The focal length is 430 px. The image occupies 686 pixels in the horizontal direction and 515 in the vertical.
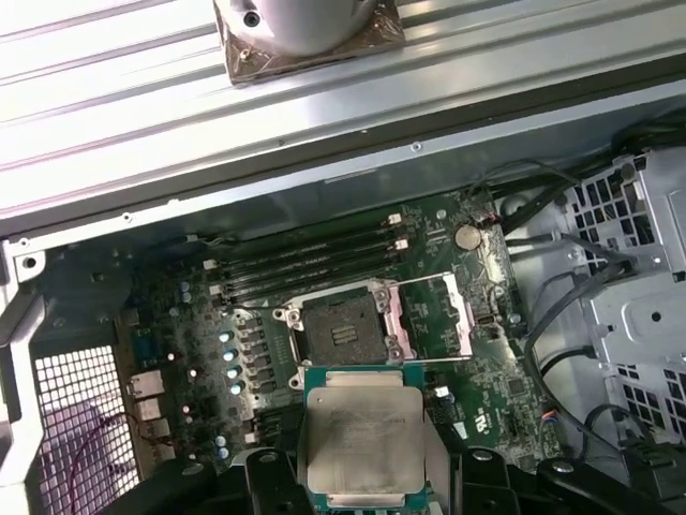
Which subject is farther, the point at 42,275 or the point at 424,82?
the point at 424,82

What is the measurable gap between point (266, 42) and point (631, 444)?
0.408m

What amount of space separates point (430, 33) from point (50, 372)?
39.0 centimetres

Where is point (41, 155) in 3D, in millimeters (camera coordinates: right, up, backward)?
(-267, 96, -376)

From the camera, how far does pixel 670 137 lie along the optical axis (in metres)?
0.260

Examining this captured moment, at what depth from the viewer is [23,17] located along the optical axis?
38.2 centimetres

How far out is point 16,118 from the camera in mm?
377

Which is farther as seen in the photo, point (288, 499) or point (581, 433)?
point (581, 433)

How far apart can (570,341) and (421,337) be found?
0.125 meters

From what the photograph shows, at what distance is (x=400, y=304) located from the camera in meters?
0.328

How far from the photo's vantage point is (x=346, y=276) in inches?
13.35

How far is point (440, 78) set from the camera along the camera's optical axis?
375 millimetres

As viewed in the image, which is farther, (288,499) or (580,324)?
(580,324)

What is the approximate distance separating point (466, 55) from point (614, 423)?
1.104 ft

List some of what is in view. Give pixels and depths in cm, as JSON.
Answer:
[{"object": "cpu cover", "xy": [434, 314], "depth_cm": 33.7}]

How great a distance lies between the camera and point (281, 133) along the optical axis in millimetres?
376

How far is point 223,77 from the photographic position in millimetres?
381

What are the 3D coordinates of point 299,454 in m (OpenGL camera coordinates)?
(-0.013, -0.060, -0.131)
